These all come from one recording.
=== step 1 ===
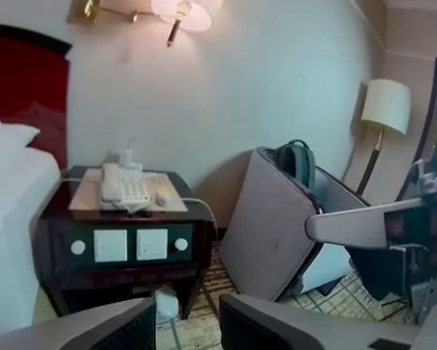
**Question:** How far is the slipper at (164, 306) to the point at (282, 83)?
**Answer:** Straight line: 128 centimetres.

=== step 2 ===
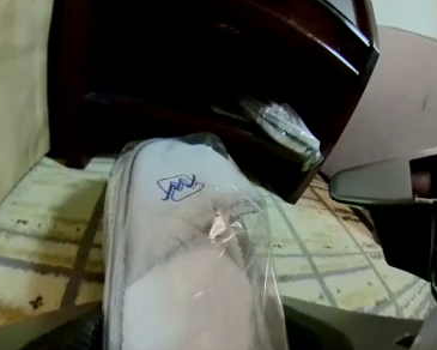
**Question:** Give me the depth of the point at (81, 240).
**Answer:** 16 centimetres from the camera.

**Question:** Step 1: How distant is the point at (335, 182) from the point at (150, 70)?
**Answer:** That's roughly 123 centimetres.

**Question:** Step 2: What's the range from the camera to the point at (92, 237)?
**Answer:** The camera is 17 centimetres from the point at (92, 237).

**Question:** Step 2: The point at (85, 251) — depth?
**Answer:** Maybe 15 centimetres.

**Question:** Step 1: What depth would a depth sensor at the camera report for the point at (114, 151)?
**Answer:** The camera is 76 centimetres from the point at (114, 151).

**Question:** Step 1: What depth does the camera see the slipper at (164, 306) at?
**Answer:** I'd say 53 centimetres.

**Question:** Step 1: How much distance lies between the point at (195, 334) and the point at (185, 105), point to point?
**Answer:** roughly 104 centimetres

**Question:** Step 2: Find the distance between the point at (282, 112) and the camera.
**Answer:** 33 centimetres from the camera.

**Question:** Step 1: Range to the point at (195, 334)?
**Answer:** It's roughly 58 centimetres from the lens.

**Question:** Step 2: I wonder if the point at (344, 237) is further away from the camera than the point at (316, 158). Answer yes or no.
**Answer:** Yes.

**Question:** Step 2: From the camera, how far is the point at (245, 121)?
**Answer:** Approximately 39 centimetres.

